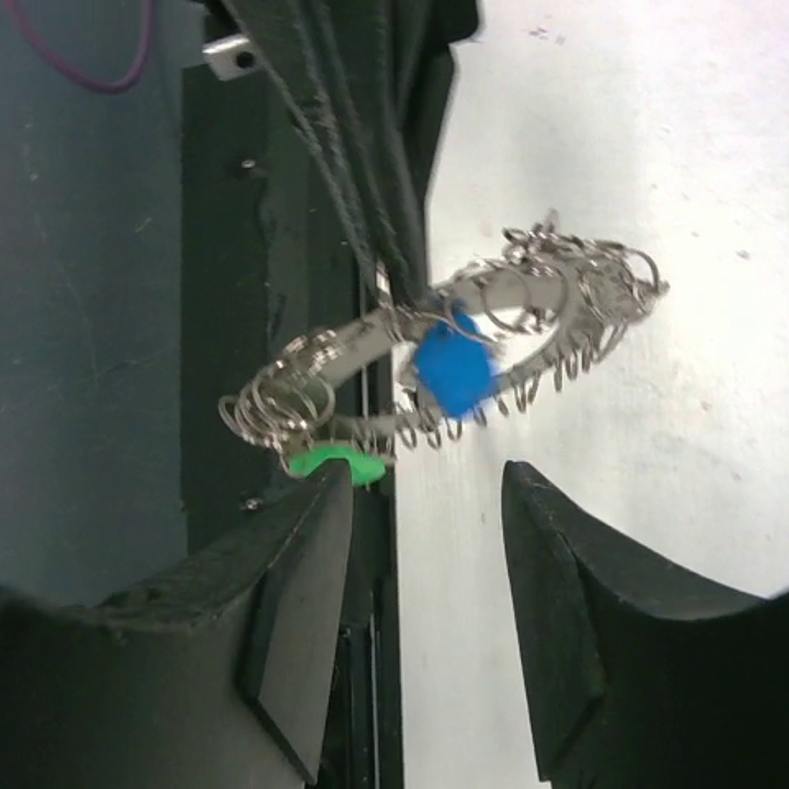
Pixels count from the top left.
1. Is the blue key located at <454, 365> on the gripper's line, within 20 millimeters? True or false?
True
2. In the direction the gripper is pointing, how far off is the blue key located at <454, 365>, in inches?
1.1
